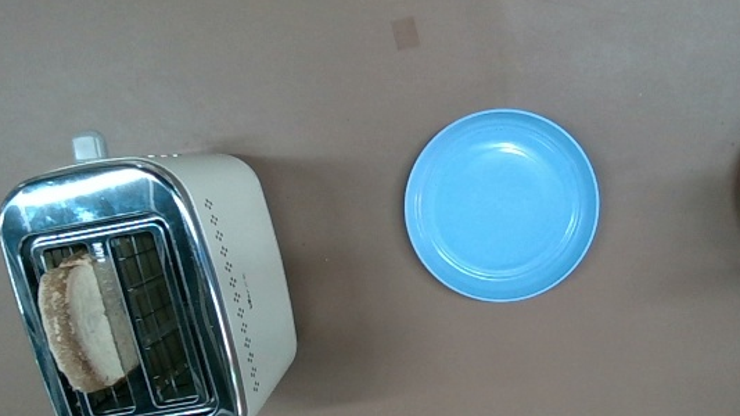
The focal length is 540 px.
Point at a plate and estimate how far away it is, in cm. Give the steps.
Position in the image: (502, 192)
Edges: (433, 274), (571, 135)
Size in the image = √((571 - 433)² + (274 - 135)²) = 196 px
Actual size ≈ 20.0 cm
Depth = focal length · actual size / size in the image = 540 · 20.0 / 196 = 55.1 cm
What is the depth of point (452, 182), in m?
0.56
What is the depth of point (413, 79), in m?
0.55
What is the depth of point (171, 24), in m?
0.55
